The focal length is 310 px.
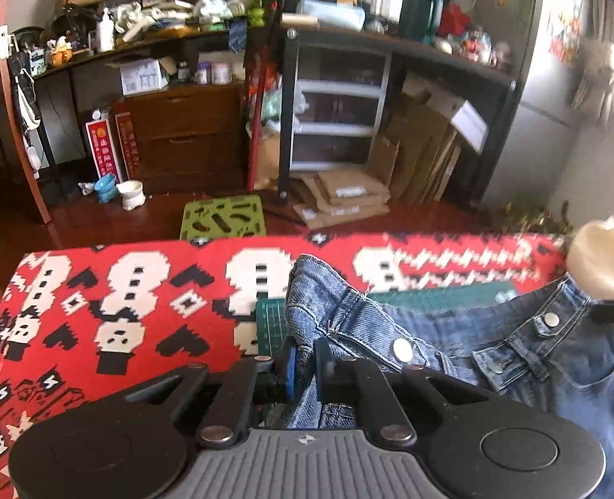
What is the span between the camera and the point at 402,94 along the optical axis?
4.195ft

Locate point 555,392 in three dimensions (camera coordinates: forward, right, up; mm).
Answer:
(165, 205, -112)

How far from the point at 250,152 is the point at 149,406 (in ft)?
3.894

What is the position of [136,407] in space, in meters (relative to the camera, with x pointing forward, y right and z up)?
(0.063, -0.045, -0.041)

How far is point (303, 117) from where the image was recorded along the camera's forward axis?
53.98 inches

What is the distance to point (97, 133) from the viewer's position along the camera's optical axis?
1130 millimetres

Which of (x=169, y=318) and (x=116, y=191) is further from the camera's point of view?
(x=116, y=191)

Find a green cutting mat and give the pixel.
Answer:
(430, 297)

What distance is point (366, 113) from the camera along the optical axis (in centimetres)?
139.2

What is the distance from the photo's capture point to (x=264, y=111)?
1.115 meters

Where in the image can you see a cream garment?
(601,262)

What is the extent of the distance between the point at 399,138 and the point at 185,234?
1054 mm

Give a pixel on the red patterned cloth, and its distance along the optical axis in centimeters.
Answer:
[103, 307], 24.6 centimeters

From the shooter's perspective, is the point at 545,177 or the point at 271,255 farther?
the point at 545,177

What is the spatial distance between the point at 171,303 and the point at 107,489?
24.3 cm

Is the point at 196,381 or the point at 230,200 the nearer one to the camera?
the point at 196,381

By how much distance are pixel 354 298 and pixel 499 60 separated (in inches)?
55.11

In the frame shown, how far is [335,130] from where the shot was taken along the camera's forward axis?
143.1cm

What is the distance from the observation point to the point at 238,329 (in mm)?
248

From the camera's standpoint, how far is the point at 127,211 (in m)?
1.219
